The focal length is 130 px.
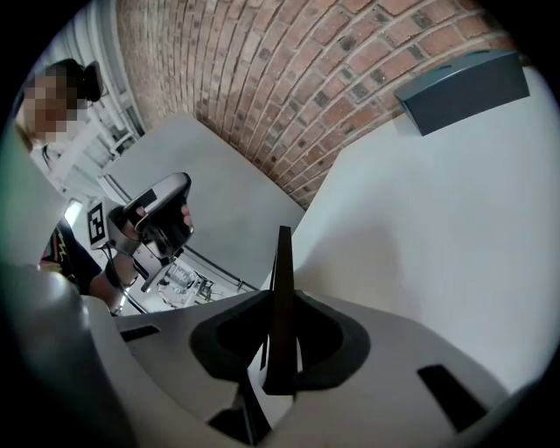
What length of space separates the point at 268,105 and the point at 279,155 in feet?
0.778

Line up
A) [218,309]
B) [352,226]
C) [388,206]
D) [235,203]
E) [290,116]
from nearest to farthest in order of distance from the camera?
[218,309] → [388,206] → [352,226] → [290,116] → [235,203]

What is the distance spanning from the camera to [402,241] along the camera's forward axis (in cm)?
10.4

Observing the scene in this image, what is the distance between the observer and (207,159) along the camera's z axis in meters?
0.546

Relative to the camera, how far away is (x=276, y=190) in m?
0.706

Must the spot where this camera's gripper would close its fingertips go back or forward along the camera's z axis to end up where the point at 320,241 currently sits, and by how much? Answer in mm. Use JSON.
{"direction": "forward", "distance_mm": 109}

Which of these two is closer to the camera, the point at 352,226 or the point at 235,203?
the point at 352,226

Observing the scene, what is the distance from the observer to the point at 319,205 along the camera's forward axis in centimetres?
30.2

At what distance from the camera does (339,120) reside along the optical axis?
349 millimetres

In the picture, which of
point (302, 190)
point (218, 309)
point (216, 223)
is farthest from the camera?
point (302, 190)

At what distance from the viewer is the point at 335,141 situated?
1.381 ft

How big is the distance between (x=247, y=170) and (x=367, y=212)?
612 millimetres

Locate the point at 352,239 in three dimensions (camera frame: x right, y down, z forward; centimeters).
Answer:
(9.2, 2.1, 16.3)

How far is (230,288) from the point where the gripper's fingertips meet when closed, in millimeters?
521

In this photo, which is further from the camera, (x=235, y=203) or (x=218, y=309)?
(x=235, y=203)

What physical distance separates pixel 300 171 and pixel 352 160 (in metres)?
0.348

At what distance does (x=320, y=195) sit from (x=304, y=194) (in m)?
0.460

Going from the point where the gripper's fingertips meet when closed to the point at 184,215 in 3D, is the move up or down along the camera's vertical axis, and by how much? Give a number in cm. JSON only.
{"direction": "up", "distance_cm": 6.6}

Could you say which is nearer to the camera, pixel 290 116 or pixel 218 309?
pixel 218 309

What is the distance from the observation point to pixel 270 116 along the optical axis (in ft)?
1.479

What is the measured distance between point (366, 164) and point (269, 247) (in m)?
0.523

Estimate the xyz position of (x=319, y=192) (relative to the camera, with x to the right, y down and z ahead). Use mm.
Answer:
(101, -86, 347)

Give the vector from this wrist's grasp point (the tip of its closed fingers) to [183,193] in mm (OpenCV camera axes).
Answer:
(-148, -100, 72)

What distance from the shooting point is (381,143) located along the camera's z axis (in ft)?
0.804

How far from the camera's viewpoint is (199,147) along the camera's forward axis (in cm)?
52.9

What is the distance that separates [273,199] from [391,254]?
0.621 m

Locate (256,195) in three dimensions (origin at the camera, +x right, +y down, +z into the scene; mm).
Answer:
(-127, -140, 644)
